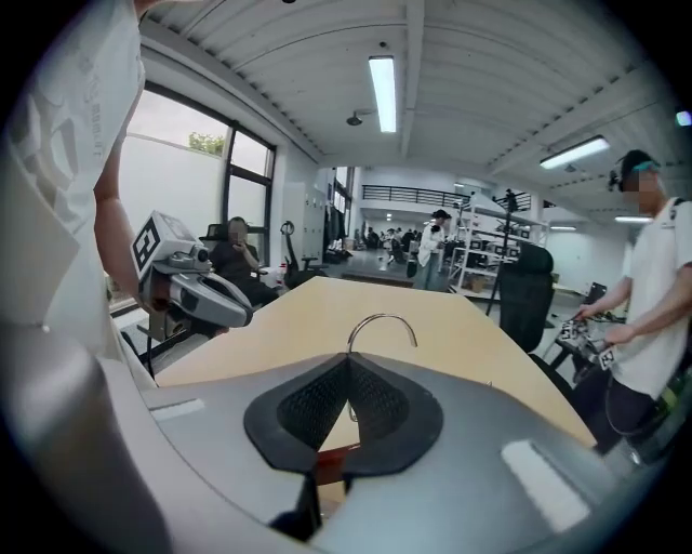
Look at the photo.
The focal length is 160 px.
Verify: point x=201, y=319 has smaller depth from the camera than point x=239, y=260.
Yes
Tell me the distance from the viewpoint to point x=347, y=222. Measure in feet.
15.6 feet
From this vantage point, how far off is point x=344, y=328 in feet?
1.8 feet
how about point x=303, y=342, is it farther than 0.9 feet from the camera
Yes
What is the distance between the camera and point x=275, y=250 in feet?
9.4 feet
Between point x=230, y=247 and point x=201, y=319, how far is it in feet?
5.5 feet
